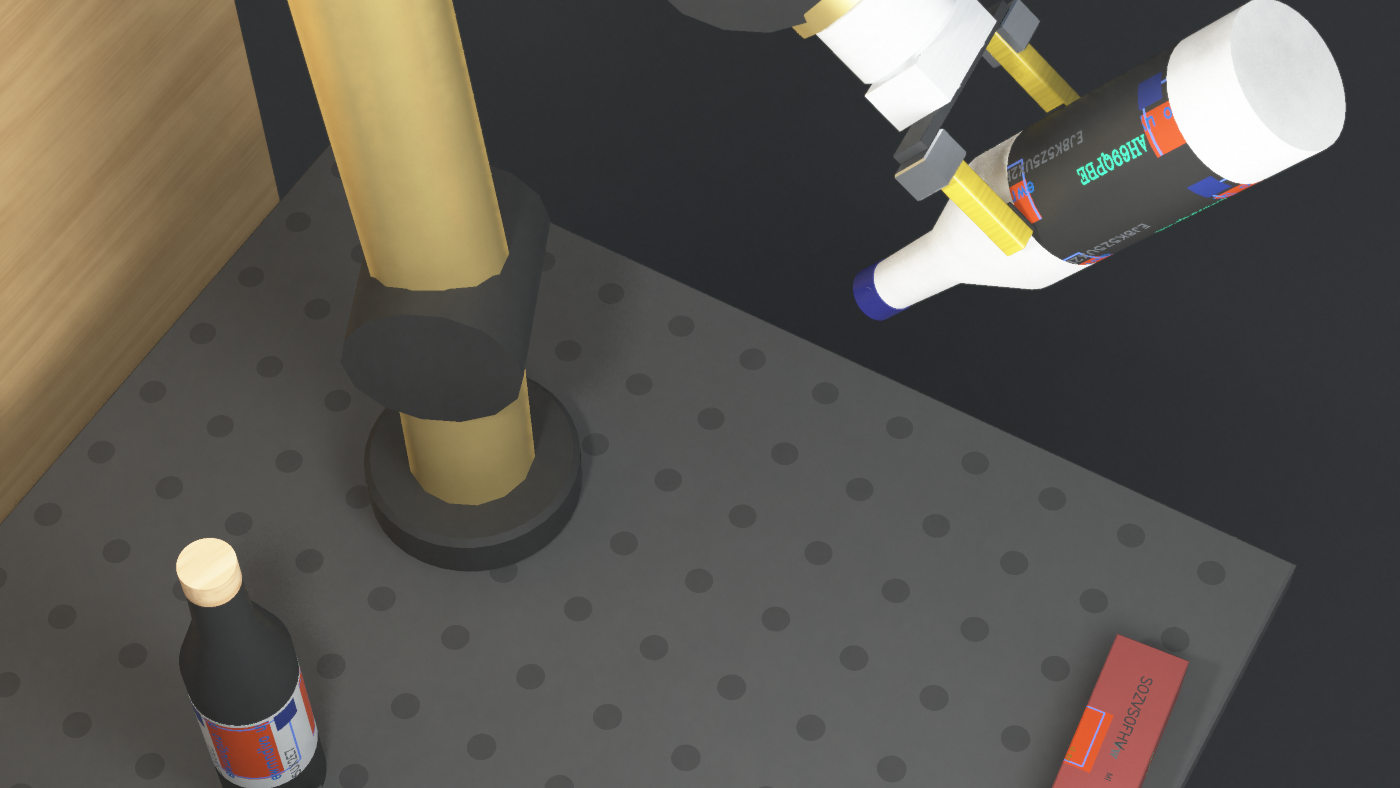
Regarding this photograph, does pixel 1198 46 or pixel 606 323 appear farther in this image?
pixel 606 323

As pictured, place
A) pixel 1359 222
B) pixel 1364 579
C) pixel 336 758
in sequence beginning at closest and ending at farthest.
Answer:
pixel 336 758 → pixel 1364 579 → pixel 1359 222

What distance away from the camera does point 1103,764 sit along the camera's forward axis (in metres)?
1.41

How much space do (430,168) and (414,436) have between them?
25.0cm

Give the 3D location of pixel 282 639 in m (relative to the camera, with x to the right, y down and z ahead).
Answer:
(-0.219, 0.129, 1.334)

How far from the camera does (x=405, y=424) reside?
148.0cm

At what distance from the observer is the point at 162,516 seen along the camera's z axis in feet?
5.10

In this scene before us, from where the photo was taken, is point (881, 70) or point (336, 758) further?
point (336, 758)

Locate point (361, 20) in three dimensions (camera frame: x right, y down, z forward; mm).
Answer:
(-156, -173, 1176)

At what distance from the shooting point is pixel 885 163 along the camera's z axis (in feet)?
8.86

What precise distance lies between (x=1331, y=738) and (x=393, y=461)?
1118 millimetres

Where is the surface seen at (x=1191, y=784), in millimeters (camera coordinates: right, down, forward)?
(441, 351, 2285)

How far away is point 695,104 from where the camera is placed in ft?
9.03

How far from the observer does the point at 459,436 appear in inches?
57.32

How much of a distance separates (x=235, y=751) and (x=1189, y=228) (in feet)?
5.02

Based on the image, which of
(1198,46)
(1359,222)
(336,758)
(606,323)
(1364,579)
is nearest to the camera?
(1198,46)

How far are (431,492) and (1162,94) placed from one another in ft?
1.78

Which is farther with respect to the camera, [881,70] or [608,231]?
[608,231]

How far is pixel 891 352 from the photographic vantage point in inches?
100.79

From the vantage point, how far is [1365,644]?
236.5 centimetres

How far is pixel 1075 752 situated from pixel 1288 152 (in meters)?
0.41

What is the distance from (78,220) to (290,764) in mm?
444

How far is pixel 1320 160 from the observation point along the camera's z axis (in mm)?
2699
